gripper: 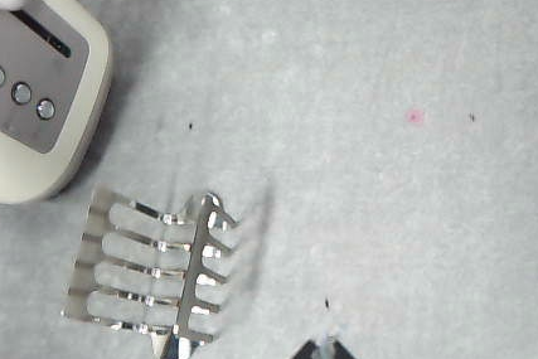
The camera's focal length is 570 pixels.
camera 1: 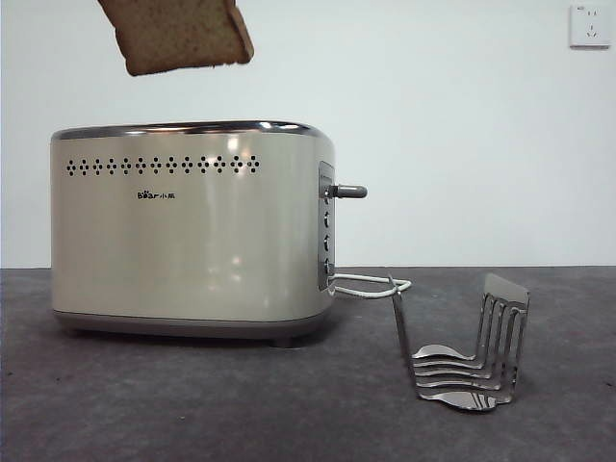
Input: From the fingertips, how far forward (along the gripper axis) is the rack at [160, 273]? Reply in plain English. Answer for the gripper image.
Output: Depth-wise, along the approach, the rack at [160, 273] lies in front of the fingers by 22.8 centimeters.
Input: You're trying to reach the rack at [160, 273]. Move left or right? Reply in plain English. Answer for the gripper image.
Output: To grasp the rack at [160, 273], the jaws have to slide left.
